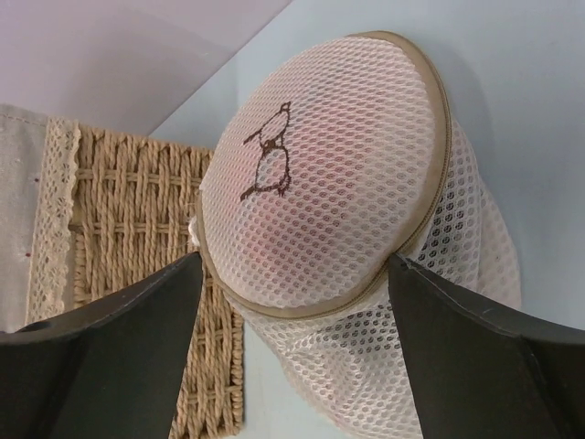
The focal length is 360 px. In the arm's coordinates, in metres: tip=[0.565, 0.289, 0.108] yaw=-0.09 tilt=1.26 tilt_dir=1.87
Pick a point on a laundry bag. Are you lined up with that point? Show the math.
Laundry bag: at (344, 166)
Where the gripper would land if lowered vertically: (307, 263)
Gap right in the image ≈ 0.021 m
Gap up in the image ≈ 0.039 m
Image right, in the arm's axes = (cos(yaw), sin(yaw)) = (cos(-0.09), sin(-0.09)) = (0.996, -0.090)
Image up, in the arm's axes = (-sin(yaw), cos(yaw)) = (0.090, 0.996)
Move = gap right * image right + gap up * image up = 0.021 * (0.996, -0.090) + 0.039 * (0.090, 0.996) = (0.024, 0.037) m
New position = tip + move = (0.565, 0.289) + (0.024, 0.037) = (0.589, 0.326) m
Distance to move = sqrt(0.024^2 + 0.037^2) = 0.044 m
Lined up (within 0.02 m)? 0.044 >= 0.02, so no
